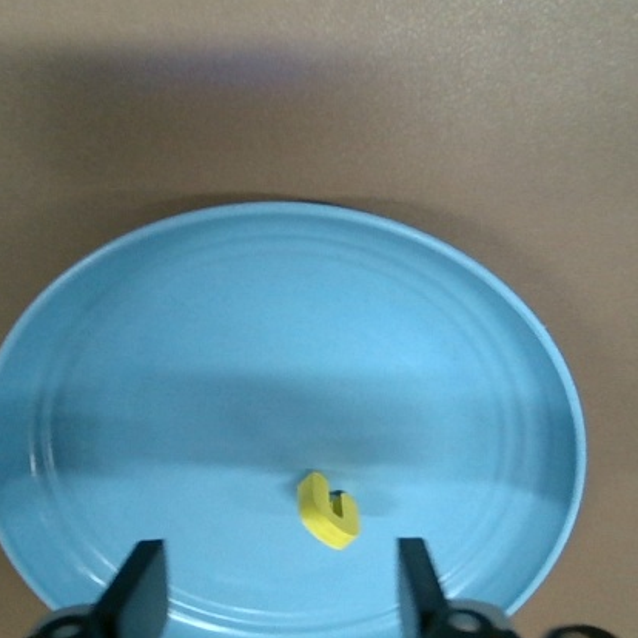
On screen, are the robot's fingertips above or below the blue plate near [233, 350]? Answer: below
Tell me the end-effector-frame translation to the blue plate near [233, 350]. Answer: left 1.7 cm / up 5.4 cm / forward 3.7 cm
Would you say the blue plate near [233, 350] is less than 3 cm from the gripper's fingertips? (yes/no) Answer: no
